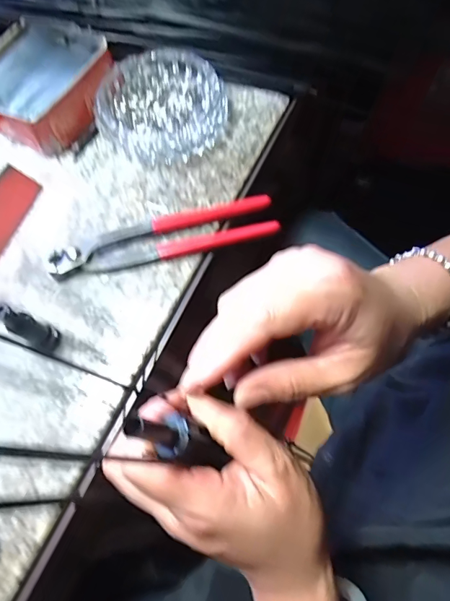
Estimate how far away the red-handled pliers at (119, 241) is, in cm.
36.5
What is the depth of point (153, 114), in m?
0.39
